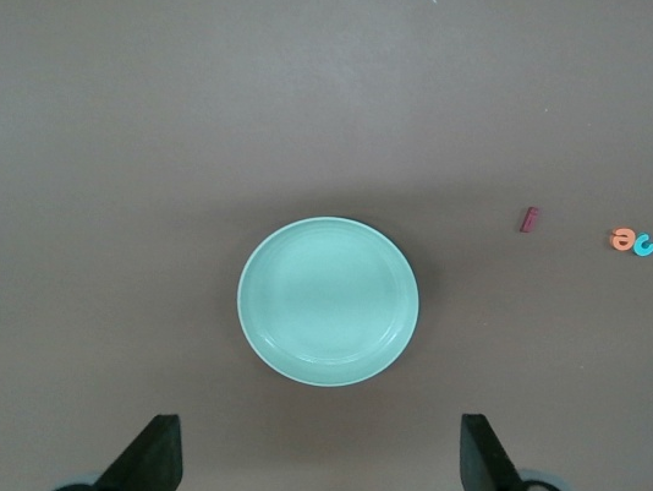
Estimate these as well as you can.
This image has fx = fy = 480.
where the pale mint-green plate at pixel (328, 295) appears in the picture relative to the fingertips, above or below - above
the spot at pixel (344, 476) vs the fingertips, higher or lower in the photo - lower
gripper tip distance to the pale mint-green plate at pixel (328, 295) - 373 millimetres
